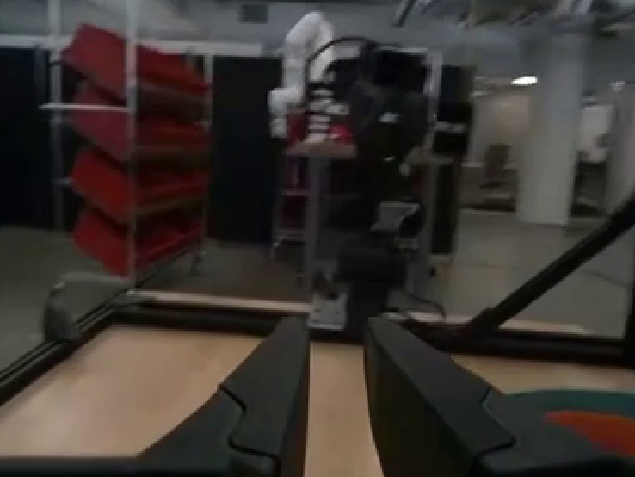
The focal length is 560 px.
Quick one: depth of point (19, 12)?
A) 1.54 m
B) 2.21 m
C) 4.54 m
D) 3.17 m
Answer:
C
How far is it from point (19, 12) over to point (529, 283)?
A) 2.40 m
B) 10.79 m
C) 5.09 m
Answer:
C
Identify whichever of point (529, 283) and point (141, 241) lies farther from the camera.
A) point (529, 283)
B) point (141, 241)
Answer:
B
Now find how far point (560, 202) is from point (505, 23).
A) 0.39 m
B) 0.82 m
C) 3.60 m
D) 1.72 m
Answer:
D
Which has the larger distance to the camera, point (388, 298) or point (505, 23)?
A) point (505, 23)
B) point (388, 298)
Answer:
A
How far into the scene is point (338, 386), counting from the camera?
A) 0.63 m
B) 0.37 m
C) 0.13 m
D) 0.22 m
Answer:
A
